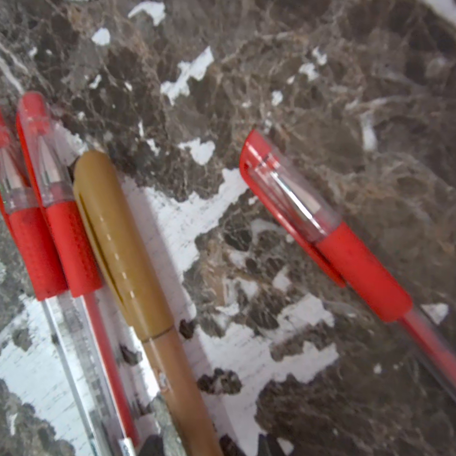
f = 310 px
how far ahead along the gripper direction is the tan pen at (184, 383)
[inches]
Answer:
0.4 inches
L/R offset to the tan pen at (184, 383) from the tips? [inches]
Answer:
0.5 inches to the left
